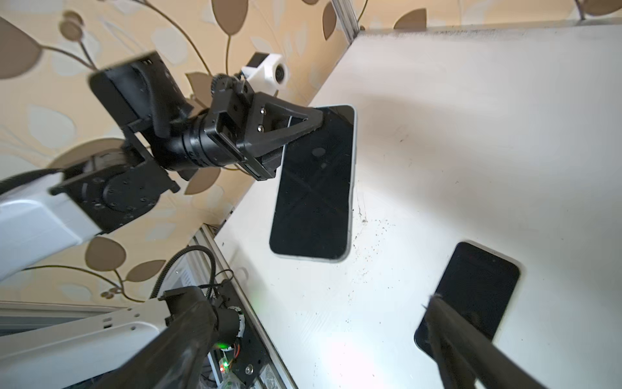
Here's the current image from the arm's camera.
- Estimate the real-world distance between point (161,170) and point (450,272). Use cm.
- 37.1 centimetres
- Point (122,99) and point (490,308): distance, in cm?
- 45.3 centimetres
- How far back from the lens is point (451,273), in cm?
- 29.7 centimetres
